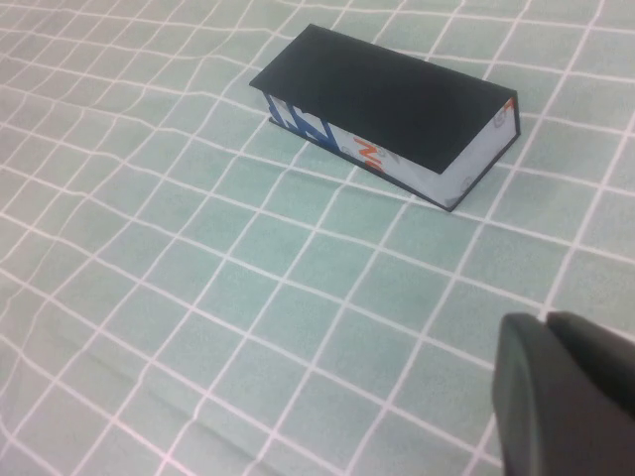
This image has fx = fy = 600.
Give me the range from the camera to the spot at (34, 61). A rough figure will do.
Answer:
26 in
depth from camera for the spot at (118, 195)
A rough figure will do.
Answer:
19 in
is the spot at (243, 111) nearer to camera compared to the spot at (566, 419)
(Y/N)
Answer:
N
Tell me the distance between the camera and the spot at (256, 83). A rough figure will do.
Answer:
17 in
